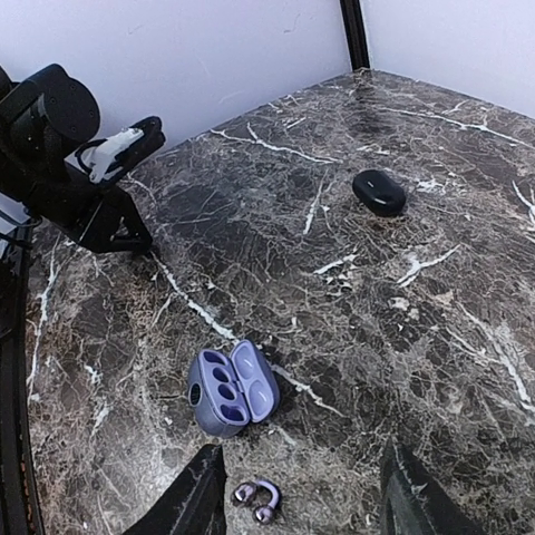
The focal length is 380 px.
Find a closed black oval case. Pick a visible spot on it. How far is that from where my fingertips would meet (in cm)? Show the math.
Where the fingertips would meet: at (302, 462), depth ≈ 9.4 cm
Closed black oval case: at (379, 192), depth ≈ 35.2 cm
Ahead = object depth - fingertip depth = 35.2 - 9.4 = 25.8 cm
Right of the fingertips ≈ 7.4 cm
Down from the fingertips ≈ -12.4 cm
Straight-line distance = √(ahead² + right² + down²) = √(25.8² + 7.4² + (-12.4)²) = 29.6 cm
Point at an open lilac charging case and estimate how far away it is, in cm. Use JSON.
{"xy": [231, 387], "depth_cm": 23.9}
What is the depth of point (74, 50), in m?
0.467
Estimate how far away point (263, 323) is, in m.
0.299
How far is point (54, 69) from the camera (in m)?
0.217
